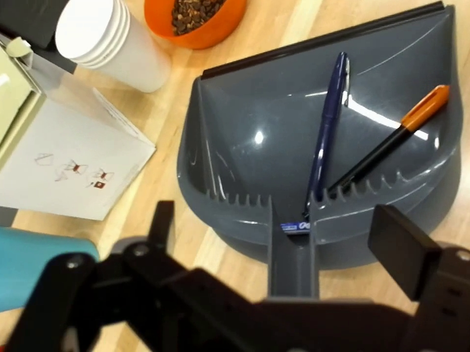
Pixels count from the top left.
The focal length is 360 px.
- Which side of the photo, bottom or top, should a crop start from so that the turquoise tumbler disappears before the grey dustpan? Return JSON.
- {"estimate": "bottom"}
- If the camera panned left, would the white box near (60, 157)'s distance from the centre of the view grow? Return JSON.
- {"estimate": "no"}
- If you cut the photo vertically between the turquoise tumbler and the blue pen near (328, 127), would the blue pen near (328, 127) be on the right-hand piece? Return JSON.
- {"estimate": "yes"}
- Would a person facing the camera see the grey dustpan to the left of the turquoise tumbler? Return JSON.
- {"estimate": "yes"}
- Turn this picture upside down. Is the grey dustpan then on the right or left of the blue pen near (328, 127)? Return JSON.
- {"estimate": "right"}
